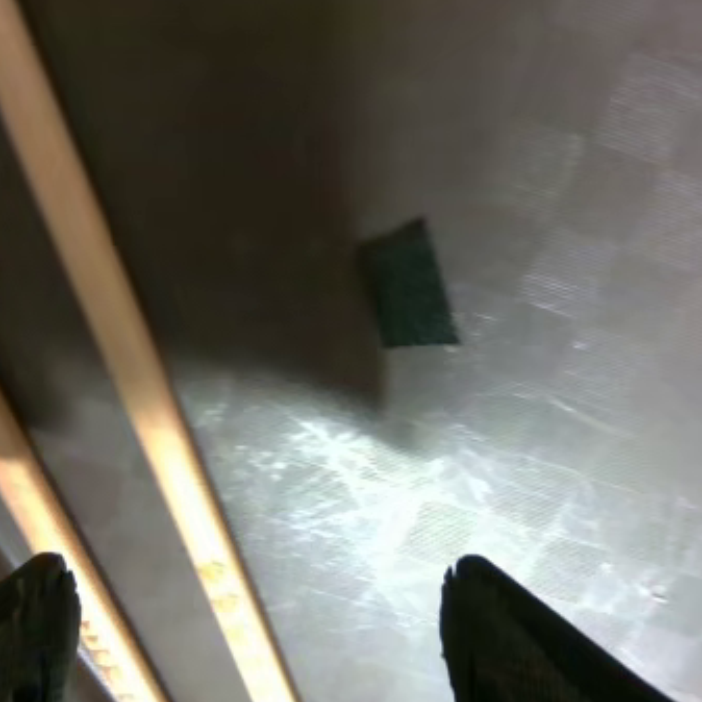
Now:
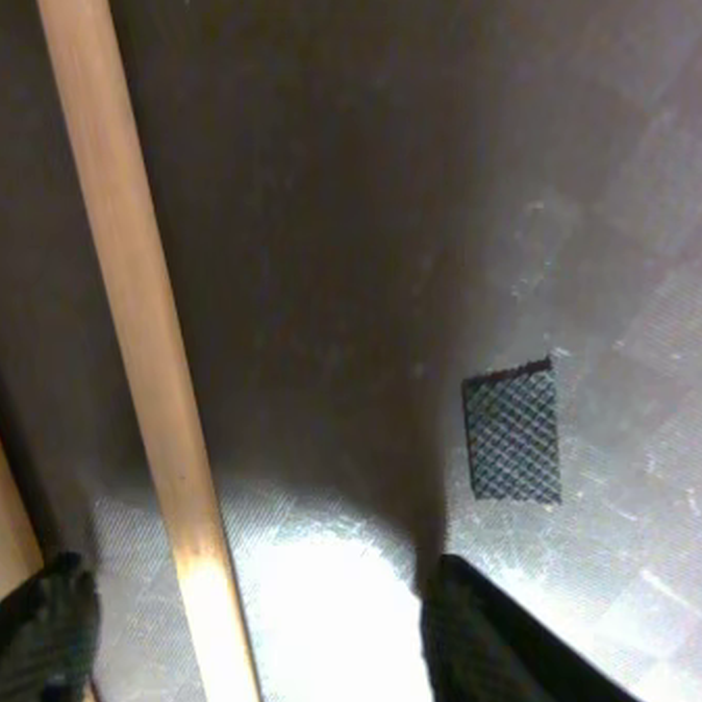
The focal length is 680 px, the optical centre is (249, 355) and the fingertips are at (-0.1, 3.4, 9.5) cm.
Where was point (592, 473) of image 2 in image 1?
[483, 313]
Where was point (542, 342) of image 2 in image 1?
[415, 204]
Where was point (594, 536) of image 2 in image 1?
[499, 370]
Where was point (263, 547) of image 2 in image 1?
[219, 420]
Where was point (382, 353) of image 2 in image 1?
[282, 235]
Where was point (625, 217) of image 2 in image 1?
[460, 84]
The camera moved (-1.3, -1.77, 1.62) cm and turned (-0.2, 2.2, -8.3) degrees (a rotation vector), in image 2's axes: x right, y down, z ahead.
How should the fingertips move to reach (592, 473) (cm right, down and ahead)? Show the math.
Match in image 1: (483, 313)
Lens distortion: small
Without the rotation = (483, 313) rotated by (0.2, -2.2, 8.3) degrees = (458, 343)
Shift in x = 458 - 592 = -134 px
Pixels from centre = 458 - 249 = 209 px
Depth = (focal length * move right - pixels from centre * move ahead) / shift = (680 * (-1.3) - 209 * 1.62) / (-134) = (-884 - 338.58) / (-134) = -1222.58 / (-134) = 9.1 cm
Right of the camera = (x - centre x) * depth / focal length = (592 - 249) * 9.1 / 680 = 4.6 cm
Down from the camera = (y - centre y) * depth / focal length = (473 - 355) * 9.1 / 680 = 1.6 cm
Offset = (right, down, depth) - fingertips = (4.6, 1.6, 9.1) - (-0.1, 3.4, 9.5) = (4.7, -1.8, -0.4) cm
Between the fingers? no
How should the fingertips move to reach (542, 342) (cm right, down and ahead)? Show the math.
Match in image 1: (415, 204)
Lens distortion: small
Without the rotation = (415, 204) rotated by (0.2, -2.2, 8.3) degrees = (408, 226)
Shift in x = 408 - 542 = -134 px
Pixels from centre = 408 - 249 = 159 px
Depth = (focal length * move right - pixels from centre * move ahead) / shift = (680 * (-1.3) - 159 * 1.62) / (-134) = (-884 - 257.58) / (-134) = -1141.58 / (-134) = 8.5 cm
Right of the camera = (x - centre x) * depth / focal length = (542 - 249) * 8.5 / 680 = 3.7 cm
Down from the camera = (y - centre y) * depth / focal length = (342 - 355) * 8.5 / 680 = -0.2 cm
Offset = (right, down, depth) - fingertips = (3.7, -0.2, 8.5) - (-0.1, 3.4, 9.5) = (3.8, -3.6, -1.0) cm
Between the fingers? no
